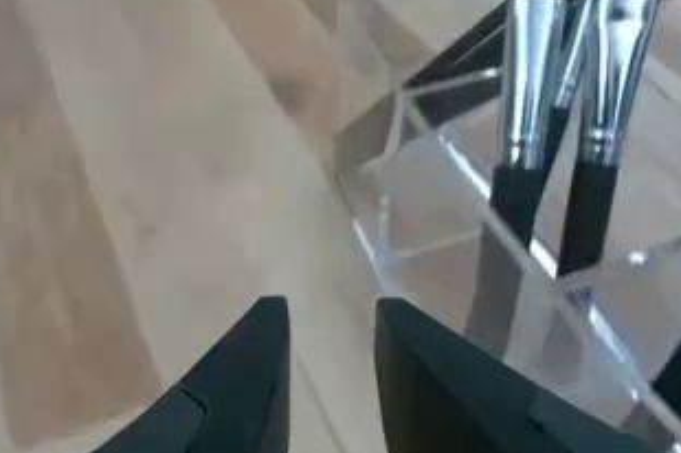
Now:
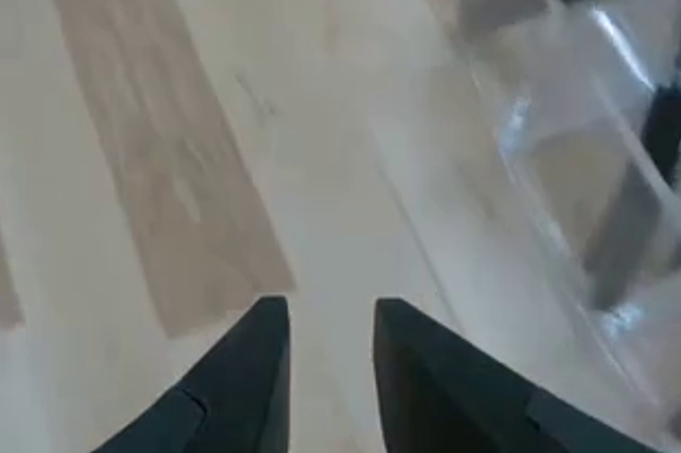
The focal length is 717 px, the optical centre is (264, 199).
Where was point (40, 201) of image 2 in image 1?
out of view
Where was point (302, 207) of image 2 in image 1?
[175, 319]
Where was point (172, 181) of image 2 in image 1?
[45, 292]
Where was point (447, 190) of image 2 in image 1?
[322, 305]
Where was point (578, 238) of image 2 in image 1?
hidden
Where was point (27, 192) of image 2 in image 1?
out of view
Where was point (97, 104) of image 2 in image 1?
out of view
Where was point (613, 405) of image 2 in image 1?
out of view
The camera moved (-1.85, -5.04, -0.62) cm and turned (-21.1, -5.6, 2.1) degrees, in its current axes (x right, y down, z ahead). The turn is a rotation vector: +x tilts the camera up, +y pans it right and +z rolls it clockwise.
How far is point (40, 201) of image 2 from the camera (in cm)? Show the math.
Same point in image 1: out of view, so can't triangulate
Depth by eye ~ 25.2 cm
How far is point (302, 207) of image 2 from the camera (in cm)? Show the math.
Same point in image 1: (175, 319)
Lens distortion: small
With the camera's turn undone = (175, 319) rotated by (21.1, 5.6, -2.1) degrees = (246, 54)
Disparity in y = 54 - 207 = -153 px
Pixels from centre = 54 - 199 = -145 px
Depth = (focal length * move down - pixels from centre * move ahead) / disparity = (717 * (-5.04) - (-145) * (-0.62)) / (-153) = (-3613.68 - 89.9) / (-153) = -3703.58 / (-153) = 24.2 cm
